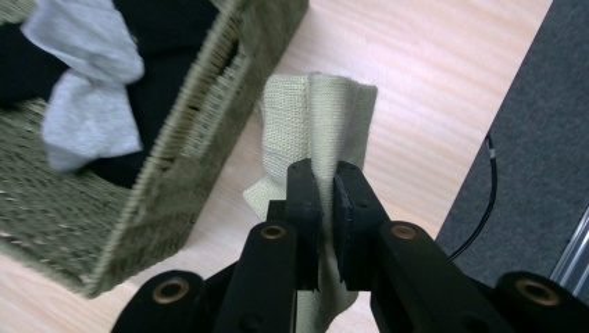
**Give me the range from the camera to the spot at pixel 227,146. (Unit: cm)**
25.3 centimeters

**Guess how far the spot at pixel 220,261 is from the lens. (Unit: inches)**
10.9 inches

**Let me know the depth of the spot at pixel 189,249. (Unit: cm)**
28.0 centimeters

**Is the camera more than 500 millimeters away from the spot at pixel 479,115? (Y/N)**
N

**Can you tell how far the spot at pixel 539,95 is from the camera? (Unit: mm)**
874 millimeters

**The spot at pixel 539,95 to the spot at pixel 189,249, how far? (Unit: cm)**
104.8 centimeters

